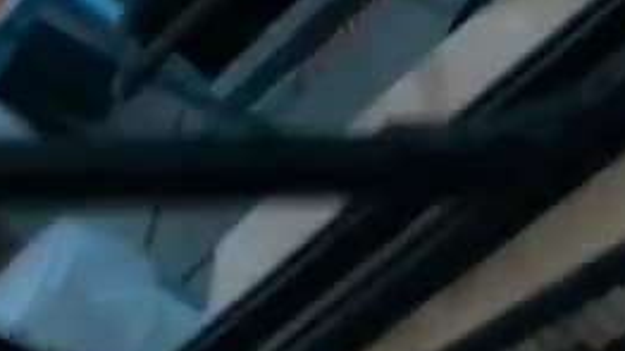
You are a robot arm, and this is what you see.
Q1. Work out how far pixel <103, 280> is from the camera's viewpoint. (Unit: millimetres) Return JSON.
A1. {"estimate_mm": 1723}

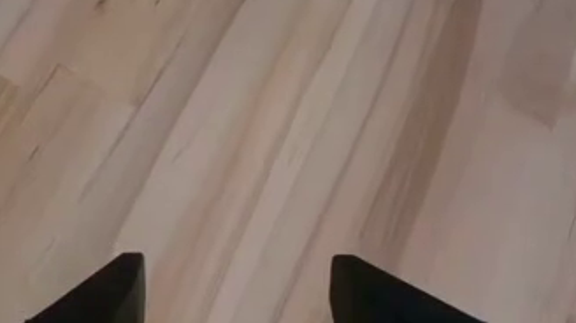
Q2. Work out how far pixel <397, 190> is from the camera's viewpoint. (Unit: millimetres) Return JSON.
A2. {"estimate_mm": 336}

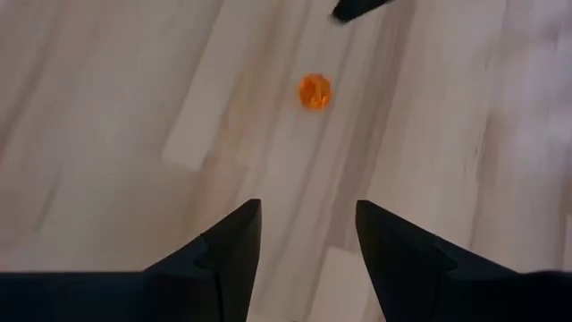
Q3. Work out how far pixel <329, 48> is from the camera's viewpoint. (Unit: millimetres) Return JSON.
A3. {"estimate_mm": 213}

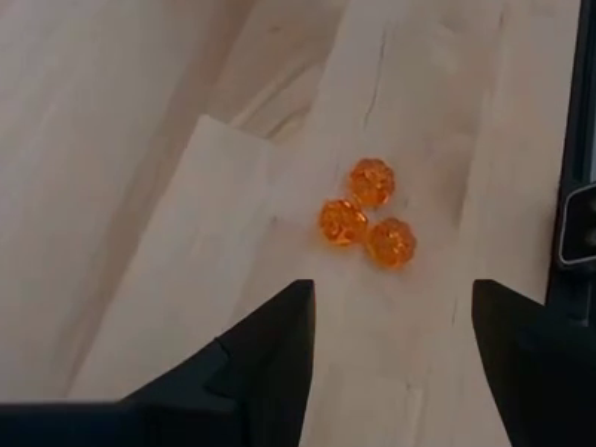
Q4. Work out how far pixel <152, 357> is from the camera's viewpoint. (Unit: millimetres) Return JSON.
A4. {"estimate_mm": 199}

